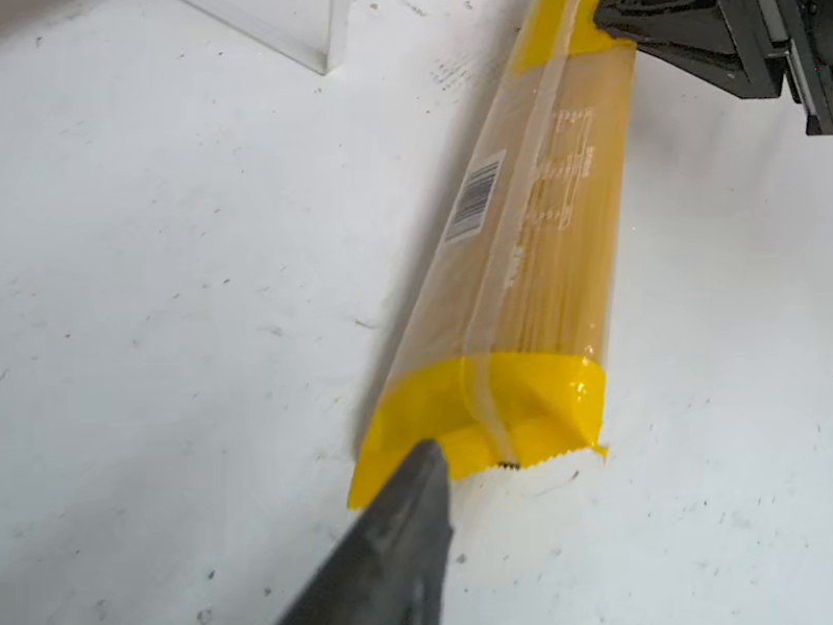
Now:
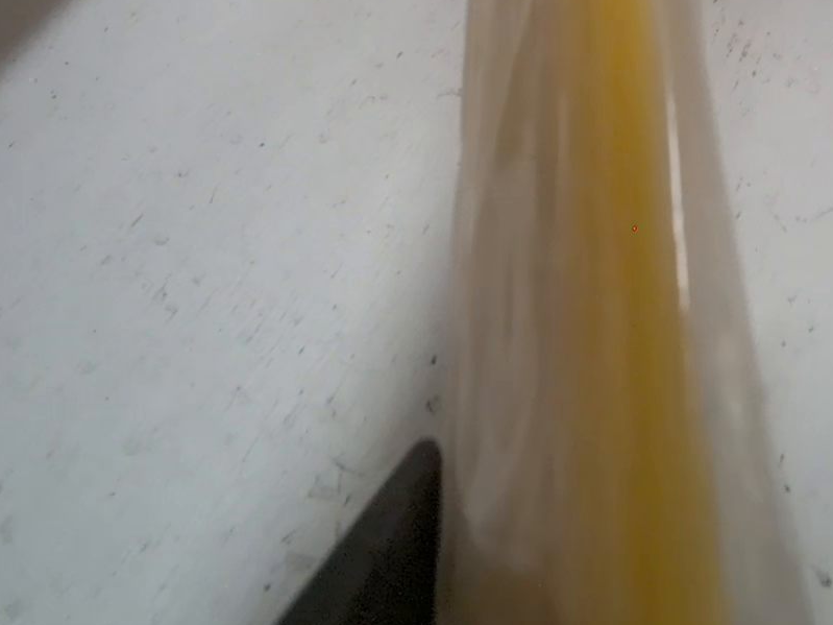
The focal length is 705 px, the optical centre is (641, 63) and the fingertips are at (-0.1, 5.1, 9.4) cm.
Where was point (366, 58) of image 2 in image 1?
[192, 276]
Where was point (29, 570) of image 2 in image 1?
out of view
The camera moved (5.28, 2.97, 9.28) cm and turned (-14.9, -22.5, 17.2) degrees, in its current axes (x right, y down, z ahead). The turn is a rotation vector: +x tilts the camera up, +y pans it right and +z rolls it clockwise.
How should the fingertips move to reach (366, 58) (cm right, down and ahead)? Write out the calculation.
Same point in image 1: (192, 276)
Lens distortion: small
With the camera's turn undone = (192, 276) rotated by (14.9, 22.5, -17.2) degrees = (568, 135)
Shift in x = 568 − 366 = 202 px
Pixels from centre = 568 − 641 = -73 px
Depth = (focal length × move right − pixels from centre × move ahead) / shift = (705 × 5.28 − (-73) × 9.28) / 202 = (3722.4 − (-677.44)) / 202 = 4399.84 / 202 = 21.8 cm
Right of the camera = (x − centre x) × depth / focal length = (366 − 641) × 21.8 / 705 = -8.5 cm
Down from the camera = (y − centre y) × depth / focal length = (58 − 63) × 21.8 / 705 = -0.2 cm
From the fingertips = (right, down, depth) − fingertips = (-8.5, -0.2, 21.8) − (-0.1, 5.1, 9.4) = (-8.4, -5.3, 12.4) cm
Would closing now pinch that exact spot? no
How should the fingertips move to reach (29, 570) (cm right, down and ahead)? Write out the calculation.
Same point in image 1: out of view, so can't triangulate
Estimated depth ≈ 15.8 cm
Right of the camera ≈ -13.8 cm
Down from the camera ≈ 10.7 cm
From the fingertips = (right, down, depth) − fingertips = (-13.8, 10.7, 15.8) − (-0.1, 5.1, 9.4) = (-13.7, 5.6, 6.4) cm
Would closing now pinch that exact spot? no
